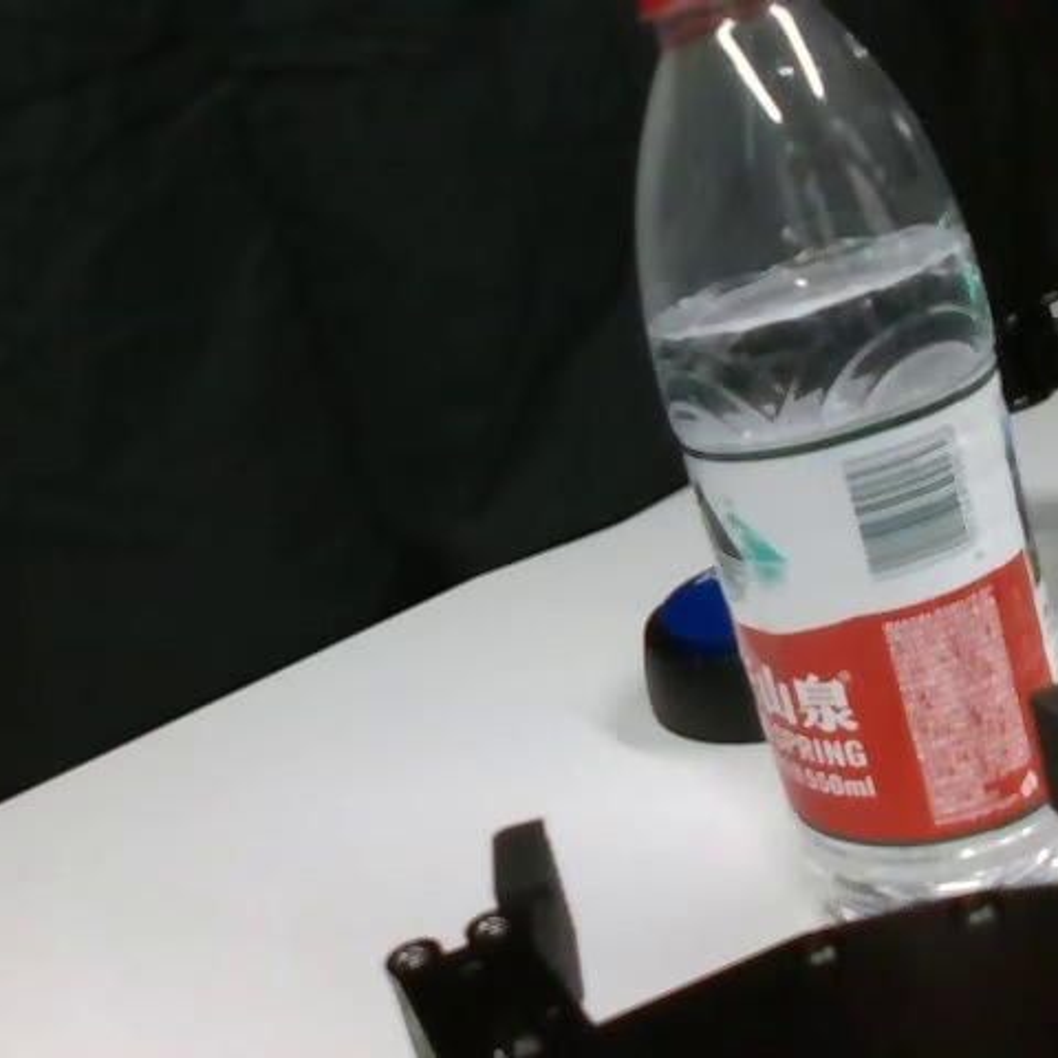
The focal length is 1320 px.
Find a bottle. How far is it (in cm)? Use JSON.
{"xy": [821, 331], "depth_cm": 24.2}
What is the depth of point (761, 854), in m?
0.355
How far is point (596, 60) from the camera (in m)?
0.611
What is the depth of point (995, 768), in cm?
26.9
